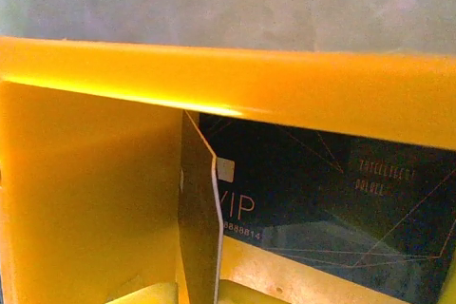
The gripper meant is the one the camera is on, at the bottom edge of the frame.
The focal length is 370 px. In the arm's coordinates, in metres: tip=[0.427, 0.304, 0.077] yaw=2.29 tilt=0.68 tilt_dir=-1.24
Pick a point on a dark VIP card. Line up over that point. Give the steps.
Dark VIP card: pixel (337, 200)
Spot straight below the gripper: (279, 231)
Offset right in the picture: about 0.020 m
Offset up in the picture: about 0.015 m
Picture right, in the arm's axes = (cos(yaw), sin(yaw)) = (cos(2.29), sin(2.29)) = (-0.659, 0.752)
Picture up, in the arm's axes = (-sin(yaw), cos(yaw)) = (-0.752, -0.659)
Move = offset right * picture right + offset up * picture up = 0.020 * (-0.659, 0.752) + 0.015 * (-0.752, -0.659) = (-0.024, 0.005) m
New position = tip + move = (0.427, 0.304) + (-0.024, 0.005) = (0.403, 0.309) m
Distance to move = sqrt((-0.024)^2 + 0.005^2) = 0.025 m
Lined up to begin with (within 0.02 m)? 0.025 >= 0.02, so no
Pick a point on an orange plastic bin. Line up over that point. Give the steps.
Orange plastic bin: pixel (233, 77)
Spot straight below the gripper: (279, 231)
Offset right in the picture: about 0.023 m (measured parallel to the ground, though from here the point appears left of the landing spot)
Offset up in the picture: about 0.053 m
Picture right, in the arm's axes = (cos(yaw), sin(yaw)) = (cos(2.29), sin(2.29)) = (-0.659, 0.752)
Picture up, in the arm's axes = (-sin(yaw), cos(yaw)) = (-0.752, -0.659)
Move = offset right * picture right + offset up * picture up = 0.023 * (-0.659, 0.752) + 0.053 * (-0.752, -0.659) = (-0.055, -0.018) m
New position = tip + move = (0.427, 0.304) + (-0.055, -0.018) = (0.372, 0.286) m
Distance to move = sqrt((-0.055)^2 + (-0.018)^2) = 0.058 m
Lined up to begin with (within 0.02 m)? 0.058 >= 0.02, so no
